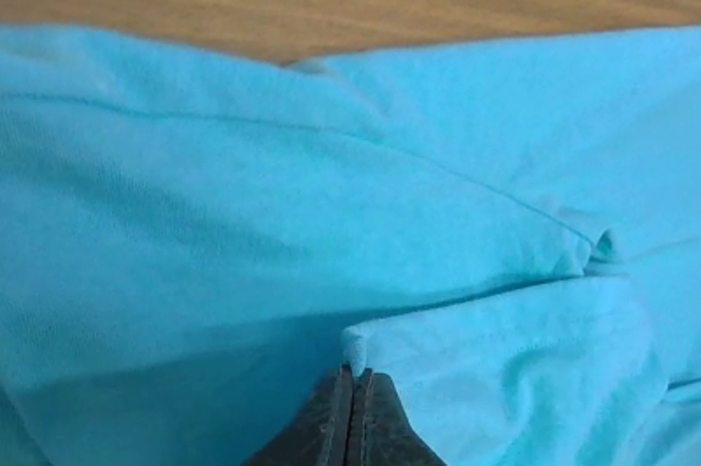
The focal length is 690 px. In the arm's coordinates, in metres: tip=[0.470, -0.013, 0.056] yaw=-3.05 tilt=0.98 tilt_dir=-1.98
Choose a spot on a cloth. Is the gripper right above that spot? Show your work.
Cloth: pixel (635, 261)
Where the gripper would land: (280, 361)
Error right in the picture ≈ 0.156 m
Error up in the picture ≈ 0.024 m
Picture right, in the arm's axes = (cos(yaw), sin(yaw)) = (cos(-3.05), sin(-3.05)) = (-0.996, -0.091)
Picture up, in the arm's axes = (-sin(yaw), cos(yaw)) = (0.091, -0.996)
Move = error right × picture right + error up × picture up = 0.156 × (-0.996, -0.091) + 0.024 × (0.091, -0.996) = (-0.153, -0.038) m
New position = tip + move = (0.470, -0.013) + (-0.153, -0.038) = (0.317, -0.051) m
Length of the move = √((-0.153)² + (-0.038)²) = 0.158 m
Lined up (within 0.02 m)? 0.158 ≥ 0.02, so no
